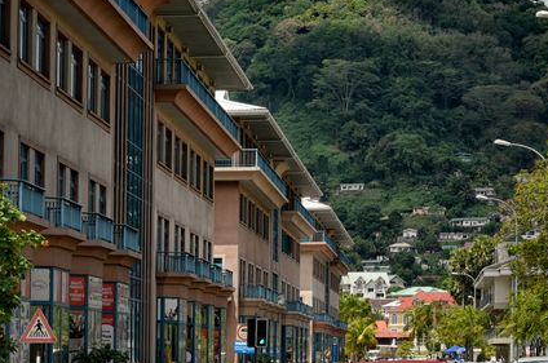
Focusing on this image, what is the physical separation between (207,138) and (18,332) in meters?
35.7

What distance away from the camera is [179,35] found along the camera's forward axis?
7195cm

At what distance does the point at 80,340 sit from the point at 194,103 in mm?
22399

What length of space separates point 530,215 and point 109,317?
25688mm

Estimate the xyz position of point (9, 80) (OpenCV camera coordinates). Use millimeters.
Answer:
(-6841, -2605, 43048)

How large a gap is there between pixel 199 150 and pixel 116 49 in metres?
24.5

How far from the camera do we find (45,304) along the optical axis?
44.7m

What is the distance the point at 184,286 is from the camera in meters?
69.7

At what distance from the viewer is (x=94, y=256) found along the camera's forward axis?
5035 centimetres

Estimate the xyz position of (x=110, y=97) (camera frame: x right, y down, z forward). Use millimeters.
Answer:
(-5608, -2878, 57142)

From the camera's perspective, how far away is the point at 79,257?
161ft

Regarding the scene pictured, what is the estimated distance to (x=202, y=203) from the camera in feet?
260

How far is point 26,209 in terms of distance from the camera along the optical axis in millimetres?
41609

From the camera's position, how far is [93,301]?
51765 millimetres

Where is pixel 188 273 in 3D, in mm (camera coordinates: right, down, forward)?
(-3534, 3763, 68865)

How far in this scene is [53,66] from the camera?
4787cm

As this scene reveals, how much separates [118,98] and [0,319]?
2527cm

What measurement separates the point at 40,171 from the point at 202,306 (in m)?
30.8
